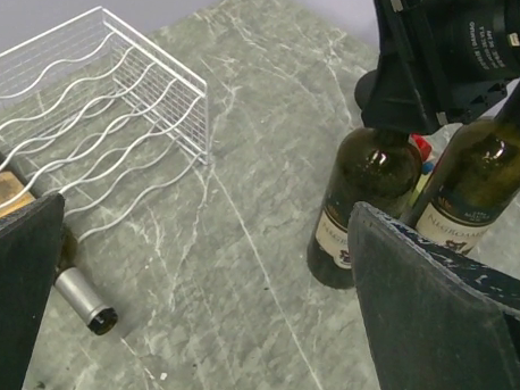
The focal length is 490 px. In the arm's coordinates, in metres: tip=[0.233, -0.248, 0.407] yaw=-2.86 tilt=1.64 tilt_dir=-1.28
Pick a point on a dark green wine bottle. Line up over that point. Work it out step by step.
Dark green wine bottle: at (488, 160)
Where the gripper would land: below the picture
Offset right in the picture ≈ 0.242 m
Offset up in the picture ≈ 0.196 m
Picture right, in the arm's axes = (cos(yaw), sin(yaw)) = (cos(-2.86), sin(-2.86)) = (-0.961, -0.278)
Picture up, in the arm's axes = (-sin(yaw), cos(yaw)) = (0.278, -0.961)
Move = offset right × picture right + offset up × picture up = 0.242 × (-0.961, -0.278) + 0.196 × (0.278, -0.961) = (-0.178, -0.256) m
Goal = tip + move = (0.233, -0.248) + (-0.178, -0.256) = (0.055, -0.504) m
Length of the move = √((-0.178)² + (-0.256)²) = 0.312 m
Lined up to begin with (within 0.02 m)? 0.312 ≥ 0.02, so no
